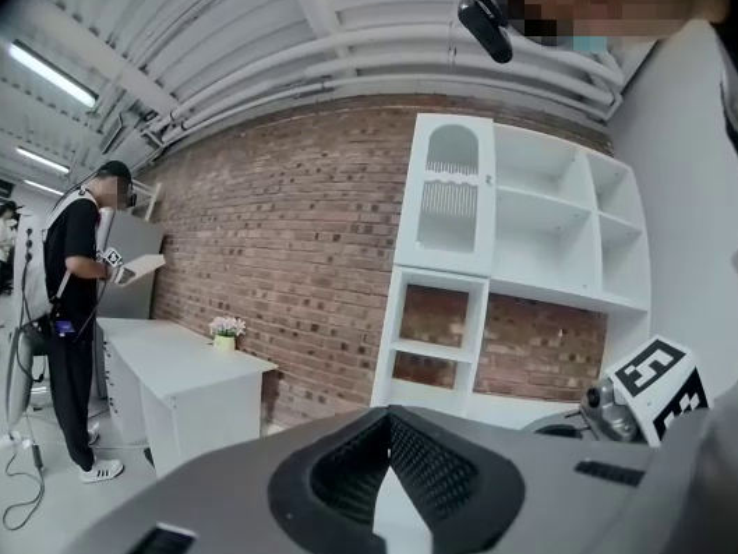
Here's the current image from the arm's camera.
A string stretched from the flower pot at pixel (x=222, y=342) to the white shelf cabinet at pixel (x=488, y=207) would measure 138cm.
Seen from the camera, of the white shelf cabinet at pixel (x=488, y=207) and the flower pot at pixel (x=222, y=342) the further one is the flower pot.
